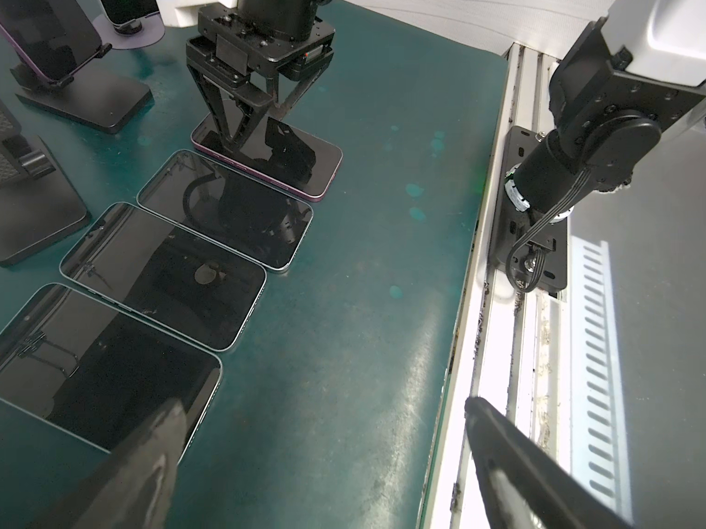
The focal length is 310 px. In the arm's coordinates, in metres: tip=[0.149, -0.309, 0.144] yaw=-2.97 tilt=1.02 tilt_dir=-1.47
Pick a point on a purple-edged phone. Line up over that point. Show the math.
Purple-edged phone: at (29, 3)
Spot straight below the gripper: (297, 433)
Gap right in the image ~ -0.238 m
Gap up in the image ~ 0.286 m
Image right, in the arm's axes = (cos(yaw), sin(yaw)) = (cos(-2.97), sin(-2.97)) = (-0.985, -0.171)
Image up, in the arm's axes = (-sin(yaw), cos(yaw)) = (0.171, -0.985)
Move = gap right * image right + gap up * image up = -0.238 * (-0.985, -0.171) + 0.286 * (0.171, -0.985) = (0.283, -0.241) m
Goal = tip + move = (0.149, -0.309) + (0.283, -0.241) = (0.432, -0.550) m
Distance to move = sqrt(0.283**2 + (-0.241)**2) = 0.372 m
Lined up before moving (within 0.02 m)? 0.372 >= 0.02, so no
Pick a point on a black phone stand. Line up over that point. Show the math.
Black phone stand: at (96, 98)
Spot straight below the gripper: (297, 433)
Gap right in the image ~ -0.221 m
Gap up in the image ~ 0.284 m
Image right, in the arm's axes = (cos(yaw), sin(yaw)) = (cos(-2.97), sin(-2.97)) = (-0.985, -0.171)
Image up, in the arm's axes = (-sin(yaw), cos(yaw)) = (0.171, -0.985)
Move = gap right * image right + gap up * image up = -0.221 * (-0.985, -0.171) + 0.284 * (0.171, -0.985) = (0.266, -0.242) m
Goal = tip + move = (0.149, -0.309) + (0.266, -0.242) = (0.415, -0.551) m
Distance to move = sqrt(0.266**2 + (-0.242)**2) = 0.360 m
Lined up before moving (within 0.02 m)? 0.360 >= 0.02, so no
